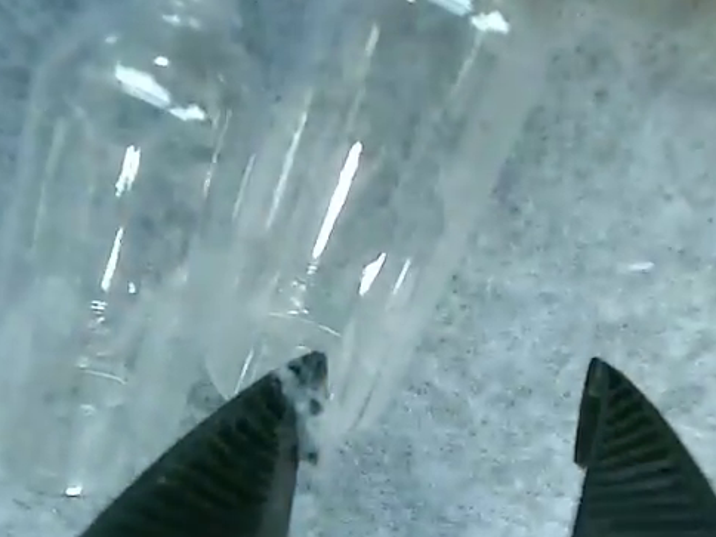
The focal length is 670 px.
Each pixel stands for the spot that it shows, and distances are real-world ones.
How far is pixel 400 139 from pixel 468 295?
0.041 m

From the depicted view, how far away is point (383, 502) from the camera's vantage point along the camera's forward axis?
18.5 centimetres

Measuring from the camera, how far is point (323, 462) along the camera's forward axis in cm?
18.0

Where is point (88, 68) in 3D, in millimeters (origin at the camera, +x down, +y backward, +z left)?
(-42, -143, 57)

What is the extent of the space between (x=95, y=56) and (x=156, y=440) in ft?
0.321

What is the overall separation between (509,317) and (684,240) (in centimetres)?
4.3

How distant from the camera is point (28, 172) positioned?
0.153 metres

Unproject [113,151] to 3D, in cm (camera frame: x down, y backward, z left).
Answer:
(-2.6, -14.9, 5.4)

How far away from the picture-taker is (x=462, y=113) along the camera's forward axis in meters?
0.140

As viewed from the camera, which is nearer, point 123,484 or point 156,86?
point 156,86

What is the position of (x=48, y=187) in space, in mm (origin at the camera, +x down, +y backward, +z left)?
(-18, -154, 70)

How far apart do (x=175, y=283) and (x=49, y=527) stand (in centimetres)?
9.2

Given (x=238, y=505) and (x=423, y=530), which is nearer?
(x=238, y=505)

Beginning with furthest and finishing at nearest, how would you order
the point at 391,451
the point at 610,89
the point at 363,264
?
the point at 391,451 → the point at 363,264 → the point at 610,89

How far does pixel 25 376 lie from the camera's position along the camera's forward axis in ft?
0.577

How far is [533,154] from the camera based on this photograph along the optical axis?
14.3 cm

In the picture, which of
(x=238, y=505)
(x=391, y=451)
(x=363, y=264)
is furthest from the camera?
(x=391, y=451)

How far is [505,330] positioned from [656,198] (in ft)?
0.150

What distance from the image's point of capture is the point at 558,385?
165mm

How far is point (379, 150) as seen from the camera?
145mm

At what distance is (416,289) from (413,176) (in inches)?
1.09

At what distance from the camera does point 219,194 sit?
0.152 meters

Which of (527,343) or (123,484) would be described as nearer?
(527,343)
